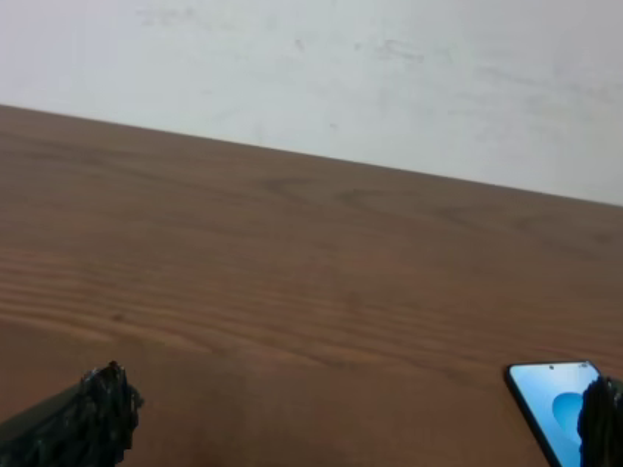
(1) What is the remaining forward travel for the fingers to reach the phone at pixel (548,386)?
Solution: Projected onto the approach axis, the distance from the fingertips to the phone at pixel (548,386) comes to 18.3 centimeters.
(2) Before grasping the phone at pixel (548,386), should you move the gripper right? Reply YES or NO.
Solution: YES
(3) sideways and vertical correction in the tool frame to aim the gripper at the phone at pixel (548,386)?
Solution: In the end effector's frame, pointing the fingers straight at the phone at pixel (548,386) calls for a shift of 13.5 centimeters to the right and 17.1 centimeters down.
